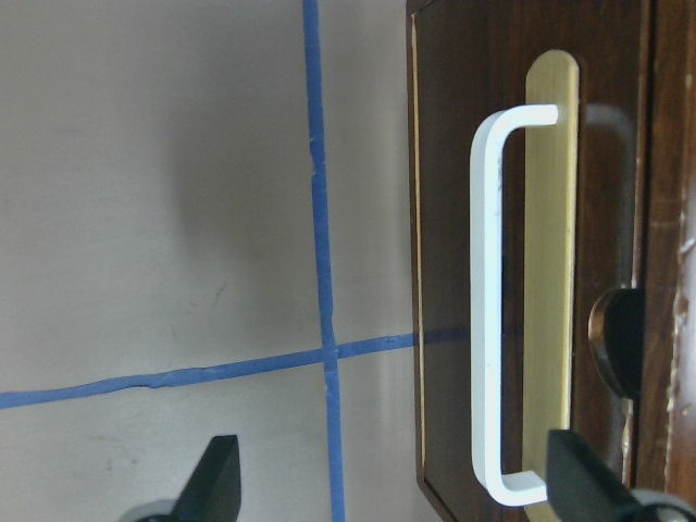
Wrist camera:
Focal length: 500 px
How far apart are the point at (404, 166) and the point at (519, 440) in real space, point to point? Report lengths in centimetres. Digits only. 19.2
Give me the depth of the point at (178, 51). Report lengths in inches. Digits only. 11.8
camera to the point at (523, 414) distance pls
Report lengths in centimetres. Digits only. 22.8
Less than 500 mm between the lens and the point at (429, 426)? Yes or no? yes
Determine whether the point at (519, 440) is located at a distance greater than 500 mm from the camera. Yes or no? no
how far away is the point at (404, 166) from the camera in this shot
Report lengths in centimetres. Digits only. 34.8
